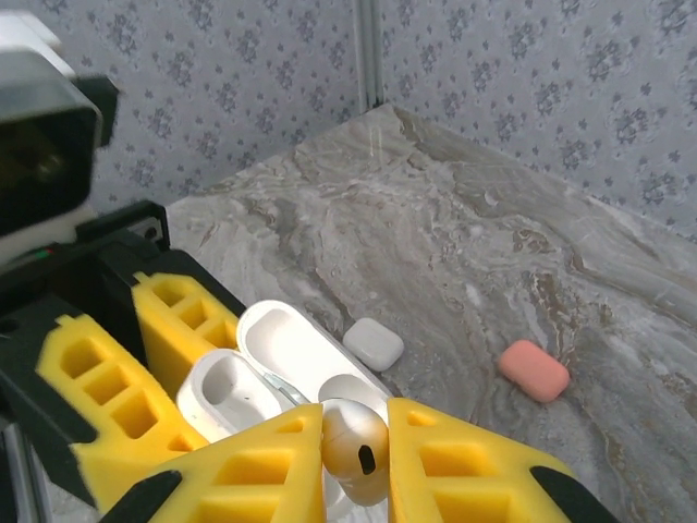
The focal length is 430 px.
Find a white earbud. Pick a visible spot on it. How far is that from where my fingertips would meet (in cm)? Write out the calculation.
Where the fingertips would meet: pixel (355, 422), depth ≈ 9.4 cm
White earbud: pixel (354, 433), depth ≈ 8.5 cm
Ahead = object depth - fingertip depth = 8.5 - 9.4 = -0.9 cm
Right of the fingertips ≈ 0.0 cm
Down from the fingertips ≈ -0.1 cm
Distance = √(ahead² + right² + down²) = √((-0.9)² + 0.0² + (-0.1)²) = 0.9 cm
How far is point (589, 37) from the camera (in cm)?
51.0
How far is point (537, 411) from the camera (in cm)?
38.5
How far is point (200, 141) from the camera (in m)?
0.715
